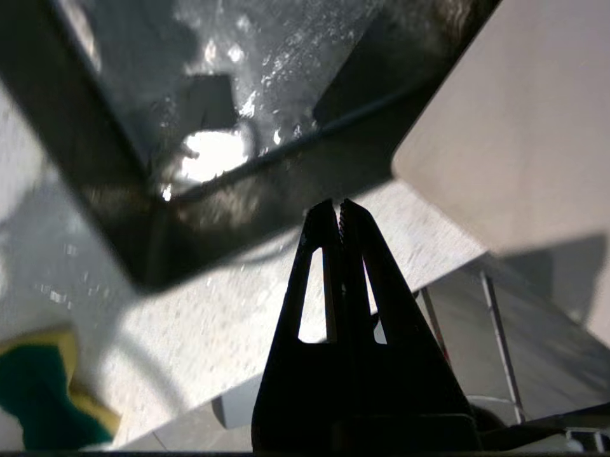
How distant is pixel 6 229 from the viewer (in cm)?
26.0

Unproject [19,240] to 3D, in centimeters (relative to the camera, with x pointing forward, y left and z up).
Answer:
(26.4, 18.6, -0.8)

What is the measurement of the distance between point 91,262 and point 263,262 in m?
0.119

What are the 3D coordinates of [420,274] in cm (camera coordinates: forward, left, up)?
(35.4, -9.9, -3.9)

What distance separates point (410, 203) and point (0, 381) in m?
0.322

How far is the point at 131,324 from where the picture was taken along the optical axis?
0.297 meters

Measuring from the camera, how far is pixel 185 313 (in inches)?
12.00

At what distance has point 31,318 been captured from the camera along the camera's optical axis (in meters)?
0.278

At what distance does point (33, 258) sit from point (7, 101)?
9.9 centimetres

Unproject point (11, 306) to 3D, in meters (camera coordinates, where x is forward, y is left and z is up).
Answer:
(0.272, 0.197, -0.052)

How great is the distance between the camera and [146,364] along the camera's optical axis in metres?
0.307

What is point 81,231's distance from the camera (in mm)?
274

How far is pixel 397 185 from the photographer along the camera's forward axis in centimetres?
32.5

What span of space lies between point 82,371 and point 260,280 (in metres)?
0.145

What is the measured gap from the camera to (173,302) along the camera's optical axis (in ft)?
0.985

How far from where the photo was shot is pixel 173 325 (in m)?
0.305

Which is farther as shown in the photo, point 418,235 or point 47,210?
point 418,235

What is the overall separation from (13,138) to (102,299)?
0.118m

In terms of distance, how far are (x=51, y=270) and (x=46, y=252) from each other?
0.043 ft
